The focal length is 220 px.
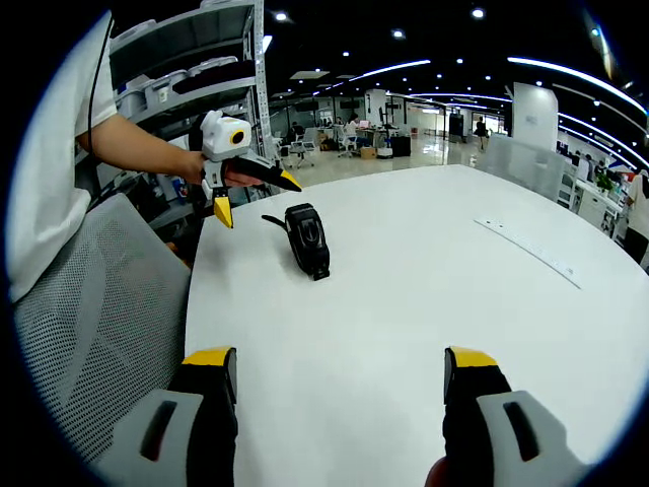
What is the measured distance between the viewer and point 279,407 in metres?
0.152

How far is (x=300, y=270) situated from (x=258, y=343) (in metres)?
0.133

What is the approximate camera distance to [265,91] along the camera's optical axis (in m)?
0.784

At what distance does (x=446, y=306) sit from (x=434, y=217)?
0.257m

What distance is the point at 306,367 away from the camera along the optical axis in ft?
0.619

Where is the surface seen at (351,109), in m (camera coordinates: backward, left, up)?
(-5.058, -0.479, 3.934)

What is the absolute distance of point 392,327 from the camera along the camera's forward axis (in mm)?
221

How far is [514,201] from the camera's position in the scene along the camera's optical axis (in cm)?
51.3

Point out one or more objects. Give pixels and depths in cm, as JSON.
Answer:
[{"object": "tape measure", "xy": [308, 237], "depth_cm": 28.5}]

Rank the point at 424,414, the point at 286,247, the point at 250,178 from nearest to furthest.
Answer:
the point at 424,414 → the point at 250,178 → the point at 286,247

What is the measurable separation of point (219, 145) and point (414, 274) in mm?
348

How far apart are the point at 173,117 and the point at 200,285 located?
1.232 m

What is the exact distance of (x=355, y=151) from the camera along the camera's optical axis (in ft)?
15.271

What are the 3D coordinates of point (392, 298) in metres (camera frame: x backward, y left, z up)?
(-0.256, -0.073, -0.060)

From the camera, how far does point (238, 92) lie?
93.7cm

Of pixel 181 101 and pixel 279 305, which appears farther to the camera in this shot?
pixel 181 101

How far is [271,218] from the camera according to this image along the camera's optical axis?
0.485 meters

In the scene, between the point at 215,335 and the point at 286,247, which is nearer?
the point at 215,335
